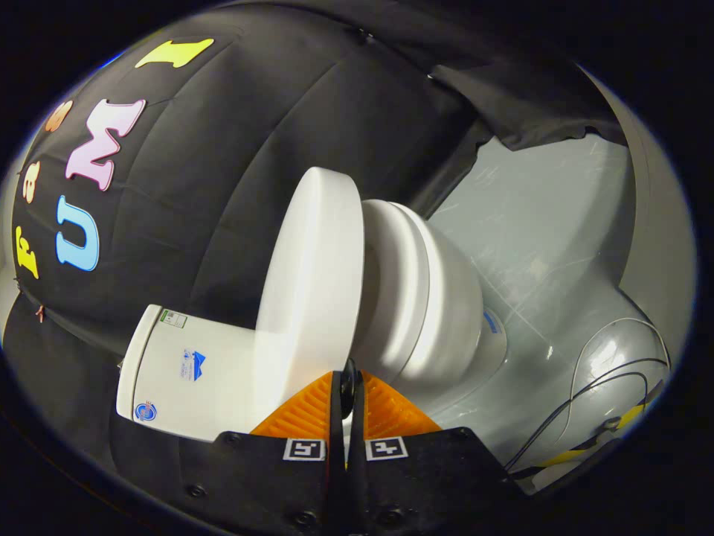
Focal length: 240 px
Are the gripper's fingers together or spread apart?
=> The gripper's fingers are together.
Q: distance between the grey floor at pixel x=534, y=246 and the tank at pixel x=184, y=371?
=> About 0.820 m
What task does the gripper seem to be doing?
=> Moving a toilet's lid
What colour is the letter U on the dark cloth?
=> Light blue
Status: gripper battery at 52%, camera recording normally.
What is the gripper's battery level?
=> 52%
